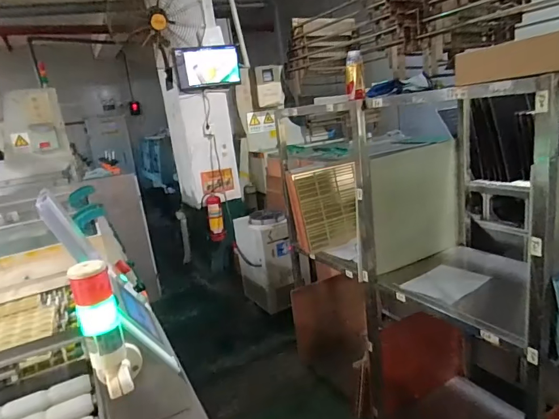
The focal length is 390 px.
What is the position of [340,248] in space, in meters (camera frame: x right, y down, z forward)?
(0.322, 0.208, 2.070)

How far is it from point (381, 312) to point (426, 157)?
1.322 metres

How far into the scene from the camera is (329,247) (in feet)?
6.963

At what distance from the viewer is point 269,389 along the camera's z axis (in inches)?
97.54

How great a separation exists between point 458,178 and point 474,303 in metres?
0.637

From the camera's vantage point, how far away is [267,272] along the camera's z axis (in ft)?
9.436

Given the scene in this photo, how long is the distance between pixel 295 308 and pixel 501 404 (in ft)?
3.758

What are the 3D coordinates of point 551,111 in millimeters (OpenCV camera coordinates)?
(600, -217, 862)

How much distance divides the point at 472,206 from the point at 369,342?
861mm

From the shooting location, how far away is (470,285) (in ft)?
4.761

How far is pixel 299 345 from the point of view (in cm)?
239.7

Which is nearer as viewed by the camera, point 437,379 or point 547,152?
point 547,152

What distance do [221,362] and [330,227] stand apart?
1.173 m

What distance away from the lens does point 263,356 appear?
2520 millimetres

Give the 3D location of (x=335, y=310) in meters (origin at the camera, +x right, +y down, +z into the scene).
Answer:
(0.337, 0.611, 2.363)

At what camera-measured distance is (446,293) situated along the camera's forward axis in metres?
1.414

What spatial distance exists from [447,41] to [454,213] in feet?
2.777

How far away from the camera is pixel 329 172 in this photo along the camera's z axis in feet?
6.997

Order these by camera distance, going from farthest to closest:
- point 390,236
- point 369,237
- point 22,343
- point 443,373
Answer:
point 443,373 > point 390,236 > point 369,237 > point 22,343

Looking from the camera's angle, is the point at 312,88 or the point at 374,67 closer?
the point at 374,67

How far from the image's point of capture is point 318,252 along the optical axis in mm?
2002

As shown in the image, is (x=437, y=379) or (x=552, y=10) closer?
(x=552, y=10)

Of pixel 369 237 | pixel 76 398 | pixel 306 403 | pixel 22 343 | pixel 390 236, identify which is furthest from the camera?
pixel 306 403
